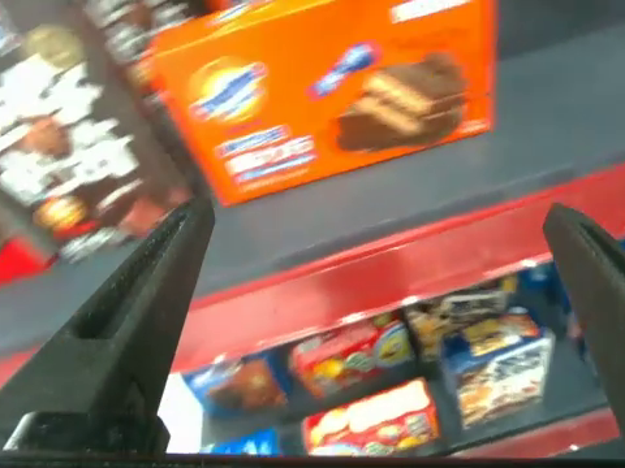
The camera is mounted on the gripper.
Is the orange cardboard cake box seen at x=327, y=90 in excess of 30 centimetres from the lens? no
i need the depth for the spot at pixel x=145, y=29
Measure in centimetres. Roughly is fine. 37
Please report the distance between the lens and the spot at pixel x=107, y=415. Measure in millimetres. 71
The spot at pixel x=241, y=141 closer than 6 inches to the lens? no
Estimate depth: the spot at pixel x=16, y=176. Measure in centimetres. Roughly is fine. 25
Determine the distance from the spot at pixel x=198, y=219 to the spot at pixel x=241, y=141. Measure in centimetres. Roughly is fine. 15
